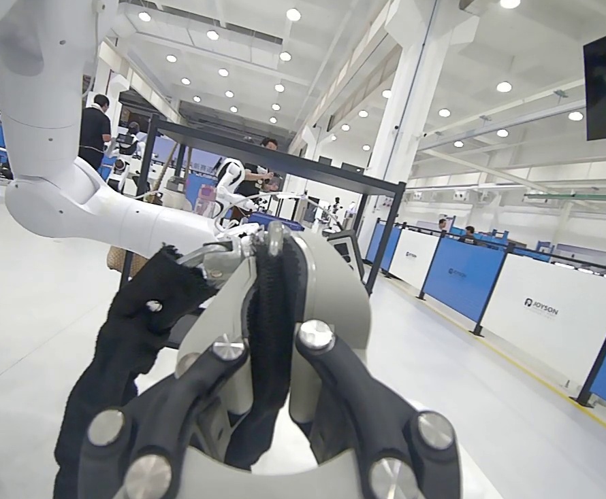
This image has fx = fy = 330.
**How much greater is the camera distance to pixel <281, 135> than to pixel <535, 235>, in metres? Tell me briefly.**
Approximately 1.39 metres.

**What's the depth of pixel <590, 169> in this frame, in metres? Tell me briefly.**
Roughly 4.45 metres.

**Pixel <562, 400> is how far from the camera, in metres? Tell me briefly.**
That's 2.74 metres.

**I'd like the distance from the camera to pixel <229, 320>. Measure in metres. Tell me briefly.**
It's roughly 0.10 metres from the lens.

